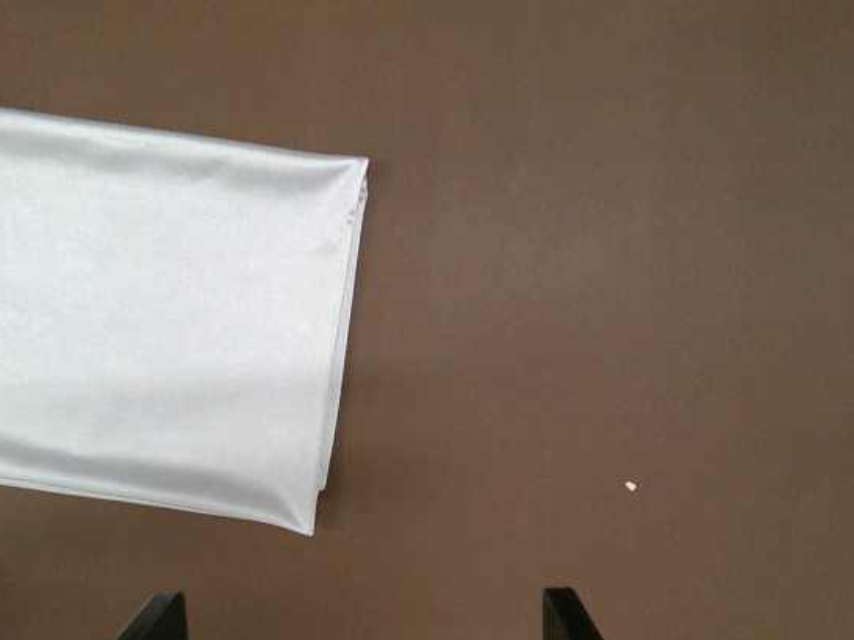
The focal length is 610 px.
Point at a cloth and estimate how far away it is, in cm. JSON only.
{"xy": [127, 296], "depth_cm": 56.3}
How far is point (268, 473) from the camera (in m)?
0.574
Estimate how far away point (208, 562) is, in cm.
59.2
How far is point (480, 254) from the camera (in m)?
0.557
